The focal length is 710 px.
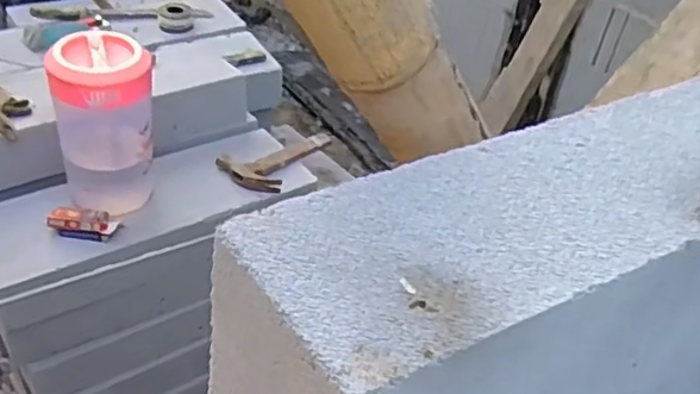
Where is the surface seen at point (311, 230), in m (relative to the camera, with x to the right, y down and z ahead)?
(-0.016, 0.014, 0.281)

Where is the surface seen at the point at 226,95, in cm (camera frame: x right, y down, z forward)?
(-24.5, -19.3, 139.6)

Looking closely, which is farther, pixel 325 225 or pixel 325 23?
pixel 325 23

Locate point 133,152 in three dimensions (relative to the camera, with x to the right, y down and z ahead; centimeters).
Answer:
(-35.6, -6.9, 114.7)

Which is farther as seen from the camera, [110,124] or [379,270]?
[110,124]

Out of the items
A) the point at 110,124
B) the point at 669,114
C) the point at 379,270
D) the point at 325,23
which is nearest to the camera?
the point at 379,270

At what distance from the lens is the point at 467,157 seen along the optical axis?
34.0 centimetres

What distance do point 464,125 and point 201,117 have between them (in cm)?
101.6

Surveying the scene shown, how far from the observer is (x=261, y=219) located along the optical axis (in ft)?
0.925

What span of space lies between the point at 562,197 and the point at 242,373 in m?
0.161

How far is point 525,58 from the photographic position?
2161 millimetres

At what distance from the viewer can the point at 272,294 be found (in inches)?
9.83

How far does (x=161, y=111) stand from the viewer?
133.1 centimetres

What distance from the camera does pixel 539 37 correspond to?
210.7cm

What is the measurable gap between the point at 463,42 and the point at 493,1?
0.188 meters

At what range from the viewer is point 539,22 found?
2.101 metres

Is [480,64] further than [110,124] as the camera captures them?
Yes

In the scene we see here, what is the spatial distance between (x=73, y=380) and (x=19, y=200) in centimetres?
33.4

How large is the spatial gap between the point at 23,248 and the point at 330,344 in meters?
1.029

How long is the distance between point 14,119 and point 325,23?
3.448ft

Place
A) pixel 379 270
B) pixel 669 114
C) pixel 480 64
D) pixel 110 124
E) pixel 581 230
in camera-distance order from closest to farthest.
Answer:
pixel 379 270
pixel 581 230
pixel 669 114
pixel 110 124
pixel 480 64

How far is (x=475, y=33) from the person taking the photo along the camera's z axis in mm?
2711

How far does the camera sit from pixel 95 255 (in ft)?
3.734
